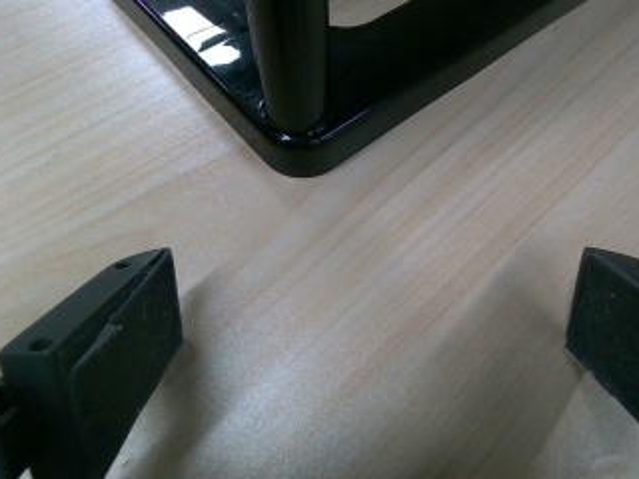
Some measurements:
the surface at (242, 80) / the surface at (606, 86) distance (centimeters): 11
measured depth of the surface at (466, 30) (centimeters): 13
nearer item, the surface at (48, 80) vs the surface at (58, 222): surface at (58, 222)
